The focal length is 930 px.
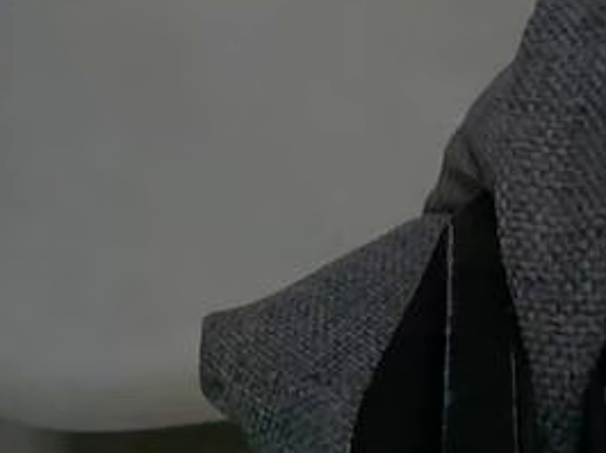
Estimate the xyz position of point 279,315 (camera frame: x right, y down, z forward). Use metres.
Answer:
(-0.002, 0.011, 0.120)

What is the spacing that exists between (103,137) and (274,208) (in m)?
0.121

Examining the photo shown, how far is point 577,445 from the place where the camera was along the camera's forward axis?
78 millimetres

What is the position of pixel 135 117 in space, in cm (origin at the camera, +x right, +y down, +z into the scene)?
(-9.8, -6.6, 57.6)

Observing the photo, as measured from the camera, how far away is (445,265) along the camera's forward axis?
3.56 inches

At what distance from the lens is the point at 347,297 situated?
4.52 inches

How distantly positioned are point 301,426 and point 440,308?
0.034 m

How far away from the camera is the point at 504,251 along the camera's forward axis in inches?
3.26

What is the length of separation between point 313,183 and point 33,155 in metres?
0.165

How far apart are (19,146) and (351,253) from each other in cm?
47.8

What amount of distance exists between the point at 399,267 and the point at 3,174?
480 mm

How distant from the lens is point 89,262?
1.683 feet

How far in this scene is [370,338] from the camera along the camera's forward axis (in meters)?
0.109

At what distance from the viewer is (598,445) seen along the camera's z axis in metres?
0.076

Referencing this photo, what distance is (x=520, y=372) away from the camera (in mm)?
77

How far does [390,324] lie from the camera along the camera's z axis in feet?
0.354

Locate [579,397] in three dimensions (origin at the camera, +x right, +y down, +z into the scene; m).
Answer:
(0.023, 0.015, 0.078)
